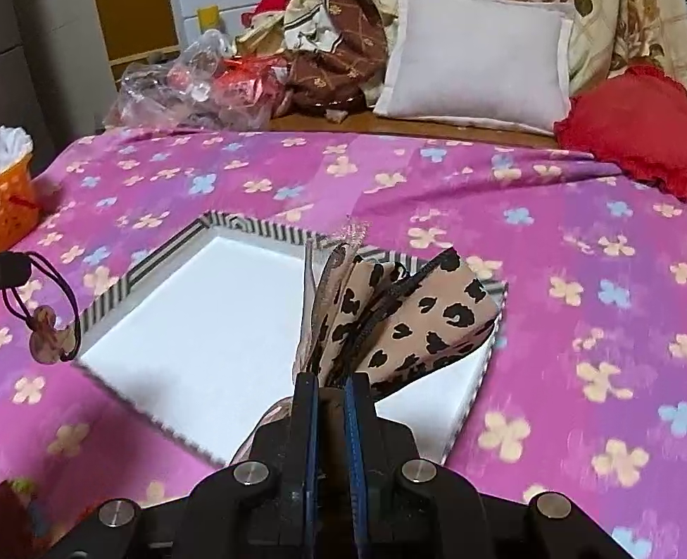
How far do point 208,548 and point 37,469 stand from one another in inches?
12.57

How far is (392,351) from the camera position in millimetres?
143

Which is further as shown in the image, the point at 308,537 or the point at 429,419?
the point at 429,419

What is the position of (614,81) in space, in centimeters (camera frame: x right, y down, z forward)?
(54.9, -39.3, 68.3)

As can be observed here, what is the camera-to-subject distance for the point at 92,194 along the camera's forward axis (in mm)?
632

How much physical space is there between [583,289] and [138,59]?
1460 millimetres

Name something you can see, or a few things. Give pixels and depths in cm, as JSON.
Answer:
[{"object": "leopard-print bow scrunchie", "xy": [416, 318], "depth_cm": 14.5}]

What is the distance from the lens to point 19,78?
1035 mm

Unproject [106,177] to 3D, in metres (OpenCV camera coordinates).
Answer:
(-0.418, -0.181, 0.673)

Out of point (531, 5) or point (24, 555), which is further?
point (531, 5)

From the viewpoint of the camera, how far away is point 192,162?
69.0 cm

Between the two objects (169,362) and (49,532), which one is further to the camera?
(169,362)

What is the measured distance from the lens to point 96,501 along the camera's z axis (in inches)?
9.56

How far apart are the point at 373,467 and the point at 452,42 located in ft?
3.08

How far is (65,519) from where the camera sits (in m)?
0.23

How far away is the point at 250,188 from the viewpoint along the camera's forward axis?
583mm

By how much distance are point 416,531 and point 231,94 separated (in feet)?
3.16

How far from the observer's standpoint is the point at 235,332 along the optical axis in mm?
367
